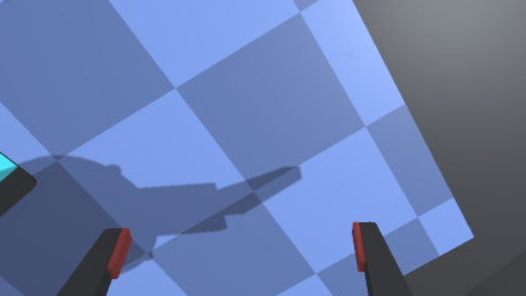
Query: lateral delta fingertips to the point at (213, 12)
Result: left: 0.4 in
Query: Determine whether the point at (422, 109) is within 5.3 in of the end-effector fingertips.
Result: yes
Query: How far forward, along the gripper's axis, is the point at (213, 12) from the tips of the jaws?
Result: 1.9 in
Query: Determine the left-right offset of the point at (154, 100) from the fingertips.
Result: left: 1.3 in
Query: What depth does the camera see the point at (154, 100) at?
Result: 6.0 in
